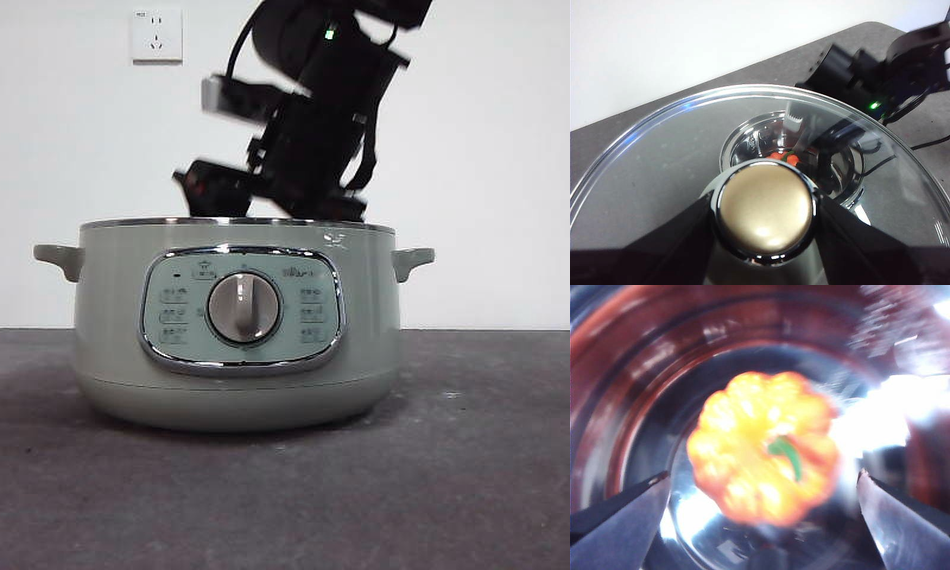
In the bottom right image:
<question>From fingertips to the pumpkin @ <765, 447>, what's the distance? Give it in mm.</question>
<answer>17 millimetres in a straight line.</answer>
